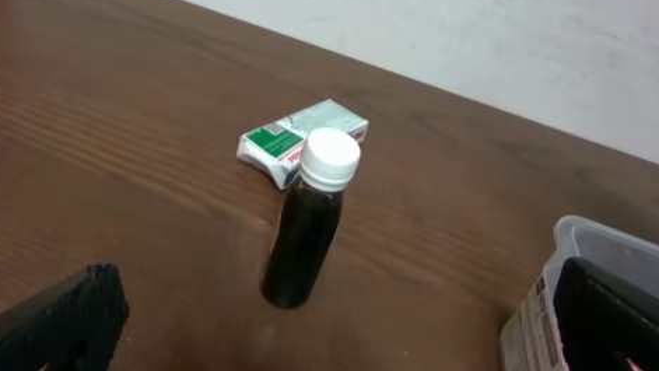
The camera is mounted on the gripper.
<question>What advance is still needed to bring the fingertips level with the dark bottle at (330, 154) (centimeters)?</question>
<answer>12.9</answer>
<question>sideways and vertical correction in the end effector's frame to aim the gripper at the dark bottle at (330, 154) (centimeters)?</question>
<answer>0.1 right, then 4.4 down</answer>
